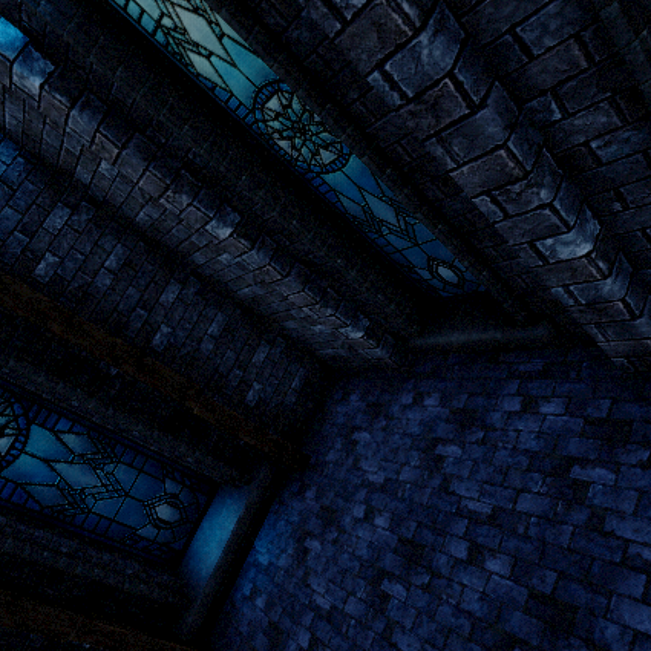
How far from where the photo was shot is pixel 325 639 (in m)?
4.75

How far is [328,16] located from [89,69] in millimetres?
2637

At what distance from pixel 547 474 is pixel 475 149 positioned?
2748 mm

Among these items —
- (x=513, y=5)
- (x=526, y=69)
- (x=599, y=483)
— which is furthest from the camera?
(x=599, y=483)

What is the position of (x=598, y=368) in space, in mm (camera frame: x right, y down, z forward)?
(2404, 406, 4369)

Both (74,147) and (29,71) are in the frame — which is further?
(74,147)

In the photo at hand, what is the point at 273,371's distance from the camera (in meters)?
7.15

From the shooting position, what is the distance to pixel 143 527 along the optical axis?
247 inches

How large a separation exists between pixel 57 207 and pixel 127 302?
4.22 ft

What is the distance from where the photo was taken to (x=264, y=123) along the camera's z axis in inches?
170

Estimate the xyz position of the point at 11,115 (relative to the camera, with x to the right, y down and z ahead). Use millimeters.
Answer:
(-3139, -2048, 5135)

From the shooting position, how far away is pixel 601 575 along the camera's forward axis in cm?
333

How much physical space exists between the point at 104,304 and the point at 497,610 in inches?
209

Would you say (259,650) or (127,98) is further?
(259,650)

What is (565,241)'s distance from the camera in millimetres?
3201

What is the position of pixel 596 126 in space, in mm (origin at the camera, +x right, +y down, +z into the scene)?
(1442, -1035, 2807)

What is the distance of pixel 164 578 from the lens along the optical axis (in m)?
5.93

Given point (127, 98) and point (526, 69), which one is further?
point (127, 98)

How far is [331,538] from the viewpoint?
5581 mm

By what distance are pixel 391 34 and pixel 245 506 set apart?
552cm

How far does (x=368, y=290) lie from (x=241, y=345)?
8.01 feet

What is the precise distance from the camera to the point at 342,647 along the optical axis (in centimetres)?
454

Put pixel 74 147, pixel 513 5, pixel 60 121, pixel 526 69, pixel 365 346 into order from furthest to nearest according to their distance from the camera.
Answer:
pixel 365 346 → pixel 74 147 → pixel 60 121 → pixel 526 69 → pixel 513 5
